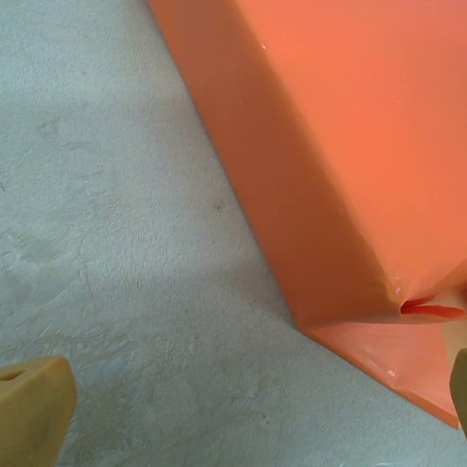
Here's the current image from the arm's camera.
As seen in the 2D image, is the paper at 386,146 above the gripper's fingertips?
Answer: yes
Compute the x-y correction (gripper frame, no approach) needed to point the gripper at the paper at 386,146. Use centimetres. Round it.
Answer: 4 centimetres to the right; 4 centimetres up
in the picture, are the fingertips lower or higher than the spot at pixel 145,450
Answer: higher
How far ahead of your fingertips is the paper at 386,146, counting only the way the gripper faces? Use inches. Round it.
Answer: 2 inches
